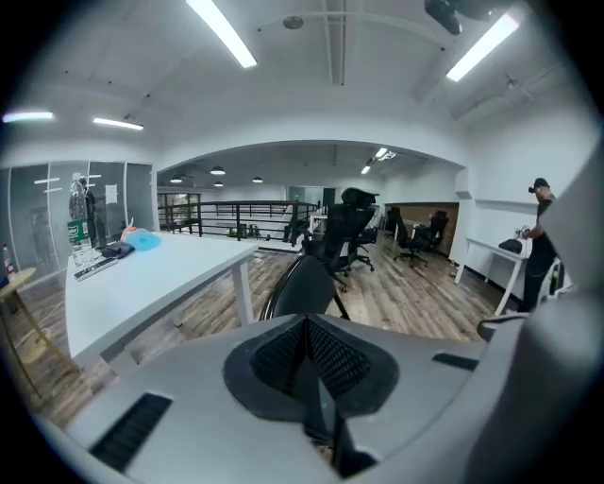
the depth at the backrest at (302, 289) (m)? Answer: 0.31
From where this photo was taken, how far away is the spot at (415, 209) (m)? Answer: 4.16
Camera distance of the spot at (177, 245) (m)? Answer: 0.53
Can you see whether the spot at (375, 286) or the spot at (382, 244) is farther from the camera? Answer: spot at (382, 244)
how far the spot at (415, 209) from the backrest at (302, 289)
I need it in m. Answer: 5.62
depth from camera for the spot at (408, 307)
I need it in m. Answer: 1.27
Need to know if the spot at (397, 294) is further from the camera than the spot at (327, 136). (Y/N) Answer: N.
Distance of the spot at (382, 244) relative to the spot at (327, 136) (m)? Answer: 3.28
